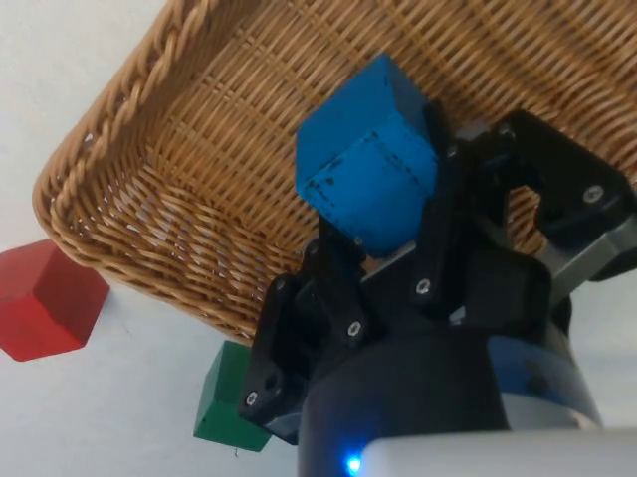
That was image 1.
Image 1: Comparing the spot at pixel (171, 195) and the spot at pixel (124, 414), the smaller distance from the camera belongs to the spot at pixel (171, 195).
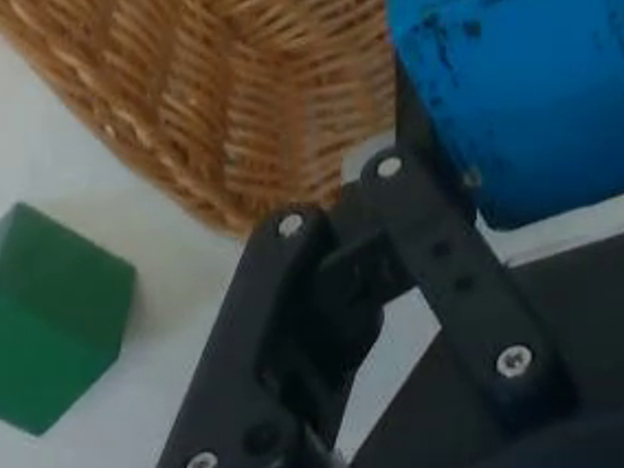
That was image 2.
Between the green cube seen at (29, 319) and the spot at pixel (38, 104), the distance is 72mm.
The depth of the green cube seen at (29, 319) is 447mm.
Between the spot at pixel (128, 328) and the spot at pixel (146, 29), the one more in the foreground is the spot at pixel (146, 29).
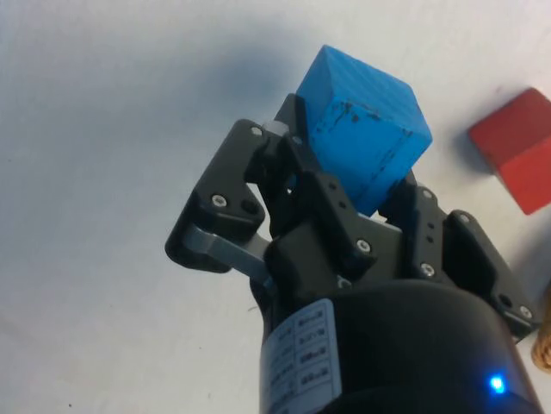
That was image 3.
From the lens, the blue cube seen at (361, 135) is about 201mm away.
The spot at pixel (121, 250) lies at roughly 393mm from the camera.
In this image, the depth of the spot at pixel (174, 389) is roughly 499mm.
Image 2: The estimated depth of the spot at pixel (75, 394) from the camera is 468mm.
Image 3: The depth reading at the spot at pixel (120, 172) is 353mm.
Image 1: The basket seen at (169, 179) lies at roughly 310mm from the camera.
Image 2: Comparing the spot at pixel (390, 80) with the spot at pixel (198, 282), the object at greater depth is the spot at pixel (198, 282).
